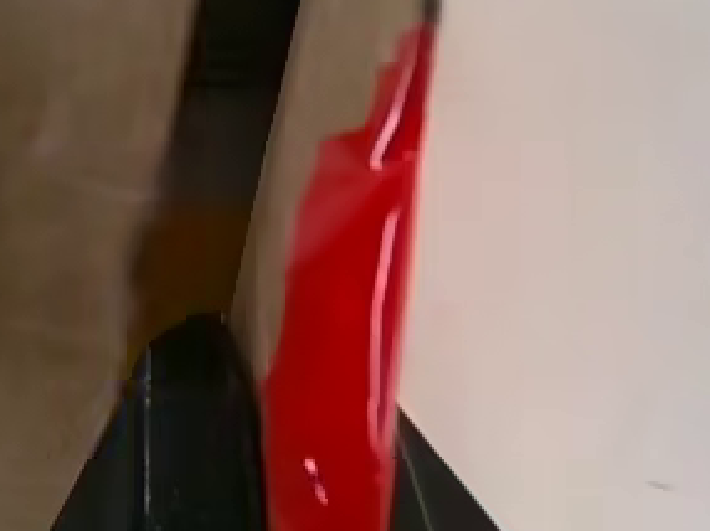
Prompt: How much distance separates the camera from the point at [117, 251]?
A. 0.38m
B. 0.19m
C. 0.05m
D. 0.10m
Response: D.

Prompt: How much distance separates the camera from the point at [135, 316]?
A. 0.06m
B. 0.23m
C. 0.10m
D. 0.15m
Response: C.

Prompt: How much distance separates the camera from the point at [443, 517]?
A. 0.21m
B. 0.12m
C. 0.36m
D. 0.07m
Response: D.

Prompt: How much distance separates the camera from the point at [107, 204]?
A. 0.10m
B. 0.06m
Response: A.

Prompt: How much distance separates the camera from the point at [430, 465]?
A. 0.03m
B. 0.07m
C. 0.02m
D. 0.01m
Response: B.

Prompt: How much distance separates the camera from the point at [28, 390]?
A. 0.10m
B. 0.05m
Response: A.

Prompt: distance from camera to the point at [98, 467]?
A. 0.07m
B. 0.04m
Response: A.

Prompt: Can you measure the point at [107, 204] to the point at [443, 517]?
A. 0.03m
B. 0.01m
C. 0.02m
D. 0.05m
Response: D.

